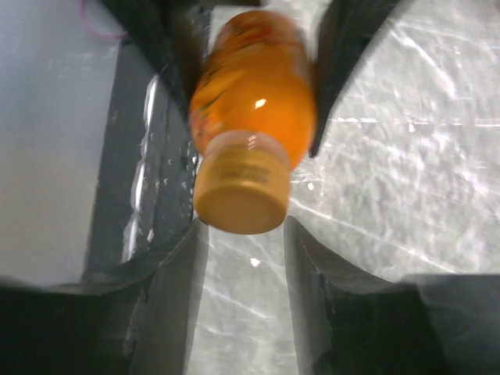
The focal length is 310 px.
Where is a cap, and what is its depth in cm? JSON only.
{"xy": [242, 185], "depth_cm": 11.3}
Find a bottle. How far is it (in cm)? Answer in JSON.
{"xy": [252, 108], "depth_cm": 12.9}
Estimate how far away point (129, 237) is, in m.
0.345
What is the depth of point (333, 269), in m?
0.083
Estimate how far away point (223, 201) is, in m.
0.120
